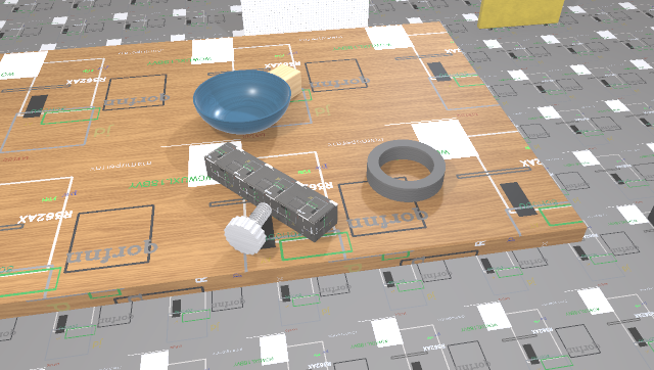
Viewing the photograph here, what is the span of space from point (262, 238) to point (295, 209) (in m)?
0.057

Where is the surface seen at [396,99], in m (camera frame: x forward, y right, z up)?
(0.931, 0.116, 0.142)

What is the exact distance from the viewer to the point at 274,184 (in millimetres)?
716

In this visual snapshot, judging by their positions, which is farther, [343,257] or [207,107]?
[207,107]

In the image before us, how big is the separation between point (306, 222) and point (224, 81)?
342 millimetres

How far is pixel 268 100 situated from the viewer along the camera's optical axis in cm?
90.7

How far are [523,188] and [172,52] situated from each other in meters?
0.677

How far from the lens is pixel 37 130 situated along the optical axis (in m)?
0.867

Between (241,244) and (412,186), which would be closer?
(241,244)

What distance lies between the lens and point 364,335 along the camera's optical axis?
1655 mm

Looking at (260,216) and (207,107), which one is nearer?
(260,216)

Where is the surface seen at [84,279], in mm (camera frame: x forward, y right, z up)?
(647, -278, -108)

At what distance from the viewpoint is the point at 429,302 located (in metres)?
1.745

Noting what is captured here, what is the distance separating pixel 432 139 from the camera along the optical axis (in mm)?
847

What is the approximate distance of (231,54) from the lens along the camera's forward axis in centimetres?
104.7

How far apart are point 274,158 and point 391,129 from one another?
191 mm

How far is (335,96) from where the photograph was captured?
3.077ft

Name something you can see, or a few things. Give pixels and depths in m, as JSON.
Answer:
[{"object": "bolt", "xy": [248, 230], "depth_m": 0.643}, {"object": "box", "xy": [272, 190], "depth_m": 0.708}, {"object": "bowl", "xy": [242, 100], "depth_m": 0.914}]
